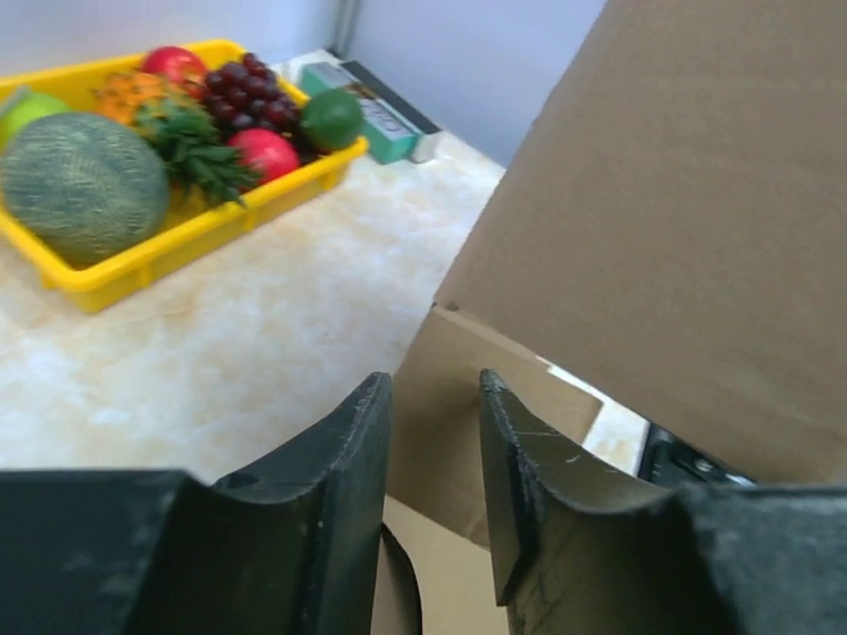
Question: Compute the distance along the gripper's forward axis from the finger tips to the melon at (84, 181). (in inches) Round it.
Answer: approx. 10 inches

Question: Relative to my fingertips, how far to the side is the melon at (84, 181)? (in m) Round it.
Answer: left: 0.26 metres

